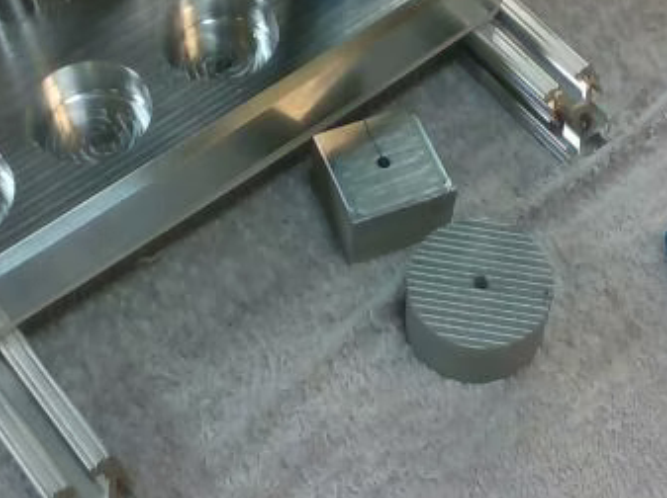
- required jaw opening for the round grey disc: 4.7 centimeters
- depth at the grey square block: 41.4 centimeters
